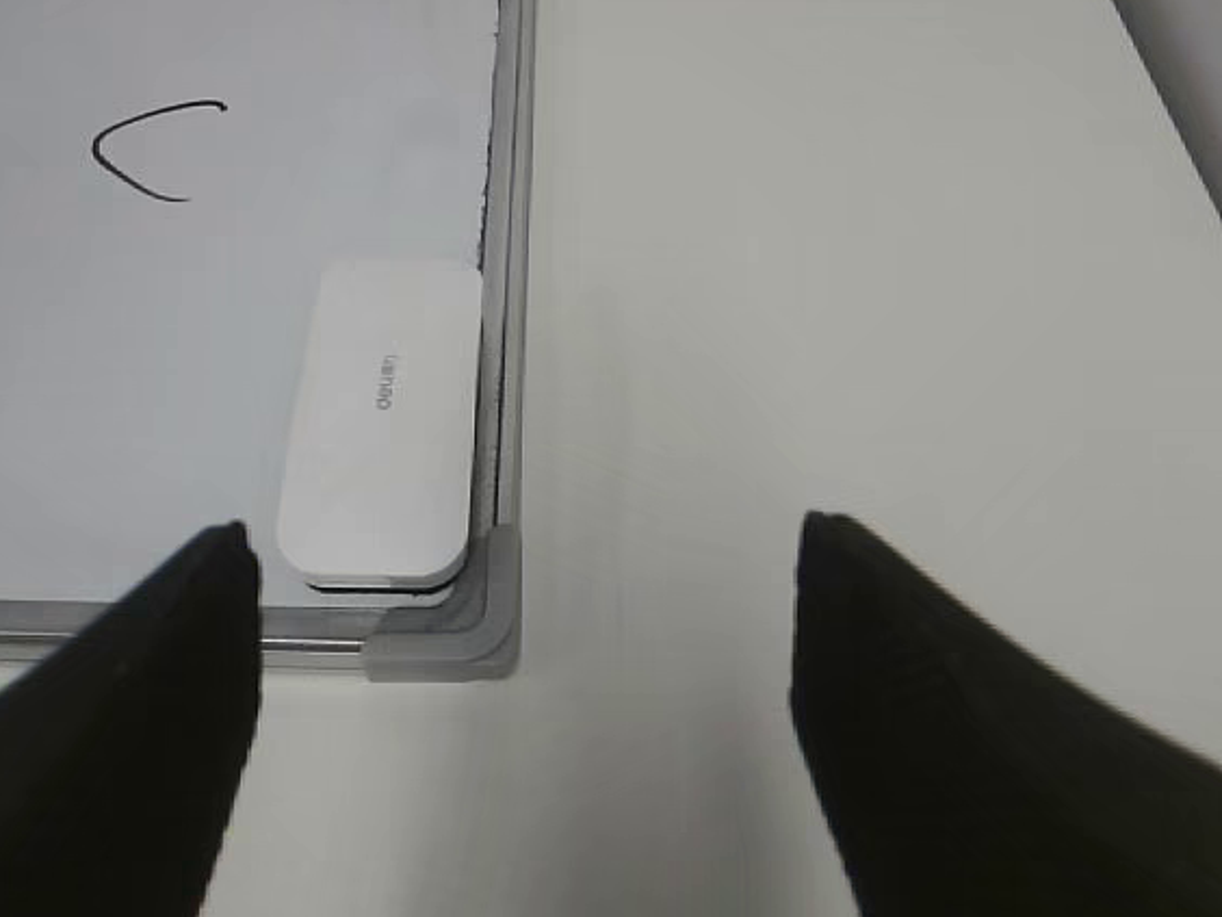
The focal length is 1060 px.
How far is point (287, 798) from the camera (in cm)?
31.1
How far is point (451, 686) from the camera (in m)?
0.33
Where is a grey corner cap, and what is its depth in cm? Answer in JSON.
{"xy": [451, 629], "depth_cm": 32.9}
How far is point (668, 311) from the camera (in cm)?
42.1
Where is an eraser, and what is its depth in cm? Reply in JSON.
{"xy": [384, 421], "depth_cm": 35.4}
